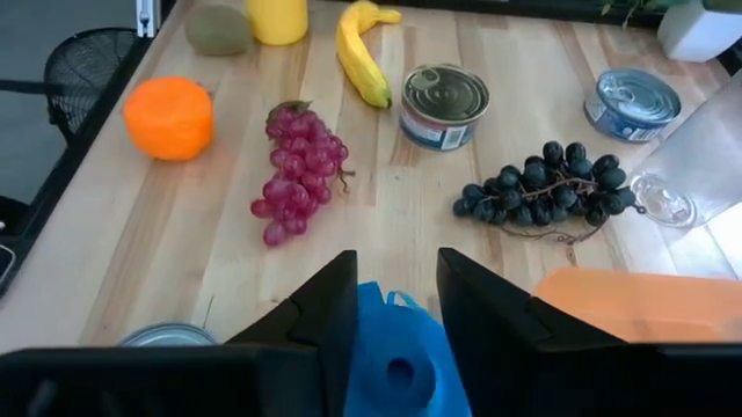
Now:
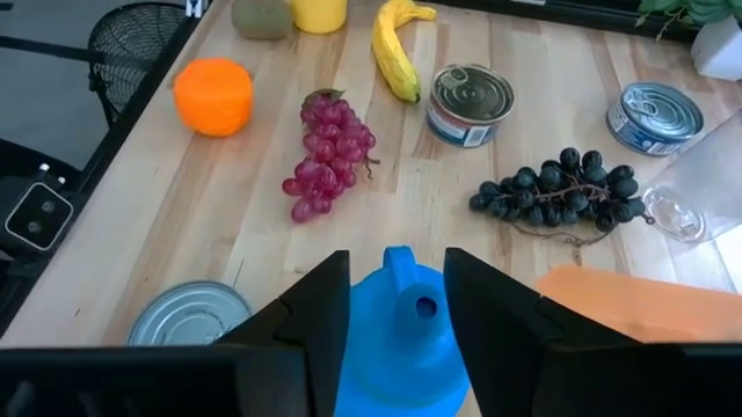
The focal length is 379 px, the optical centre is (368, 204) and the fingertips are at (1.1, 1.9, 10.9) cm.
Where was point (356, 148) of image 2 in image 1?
[328, 161]
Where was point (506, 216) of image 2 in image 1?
[493, 219]
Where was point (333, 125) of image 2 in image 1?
[300, 138]
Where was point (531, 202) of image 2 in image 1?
[518, 202]
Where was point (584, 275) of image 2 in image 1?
[582, 274]
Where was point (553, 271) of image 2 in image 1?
[549, 273]
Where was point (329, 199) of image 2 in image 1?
[304, 218]
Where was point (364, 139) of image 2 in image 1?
[336, 151]
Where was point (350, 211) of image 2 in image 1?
[328, 229]
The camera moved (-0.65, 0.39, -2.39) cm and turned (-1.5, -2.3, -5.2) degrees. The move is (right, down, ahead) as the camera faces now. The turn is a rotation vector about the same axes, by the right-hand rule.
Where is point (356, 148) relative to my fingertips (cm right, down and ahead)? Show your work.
In image 1: (328, 161)
Lens distortion: small
Without the rotation = (328, 161) rotated by (1.5, 2.3, 5.2) degrees = (348, 148)
Parallax in x = 348 − 356 = -8 px, too small to triangulate
Depth ≈ 33.2 cm
Right of the camera = (x − centre x) × depth ÷ focal length = (356 − 368) × 33.2 ÷ 379 = -1.1 cm
Down from the camera = (y − centre y) × depth ÷ focal length = (148 − 204) × 33.2 ÷ 379 = -4.9 cm
Offset = (right, down, depth) − fingertips = (-1.1, -4.9, 33.2) − (1.1, 1.9, 10.9) = (-2.2, -6.8, 22.3) cm
Would closing now pinch that exact spot? no
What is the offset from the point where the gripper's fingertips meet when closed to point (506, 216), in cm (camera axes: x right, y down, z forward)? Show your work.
In image 1: (493, 219)
Lens distortion: small
Without the rotation = (493, 219) rotated by (1.5, 2.3, 5.2) degrees = (508, 221)
Parallax in y = 221 − 216 = 5 px, too small to triangulate
Depth ≈ 34.9 cm
Right of the camera = (x − centre x) × depth ÷ focal length = (506 − 368) × 34.9 ÷ 379 = 12.7 cm
Down from the camera = (y − centre y) × depth ÷ focal length = (216 − 204) × 34.9 ÷ 379 = 1.1 cm
Offset = (right, down, depth) − fingertips = (12.7, 1.1, 34.9) − (1.1, 1.9, 10.9) = (11.6, -0.8, 24.0) cm
Would closing now pinch that exact spot? no
